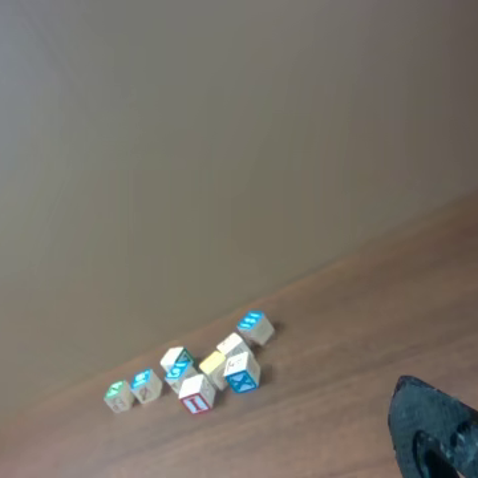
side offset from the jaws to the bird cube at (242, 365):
64 mm right
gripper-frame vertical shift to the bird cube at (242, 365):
261 mm down
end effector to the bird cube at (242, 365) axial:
309 mm
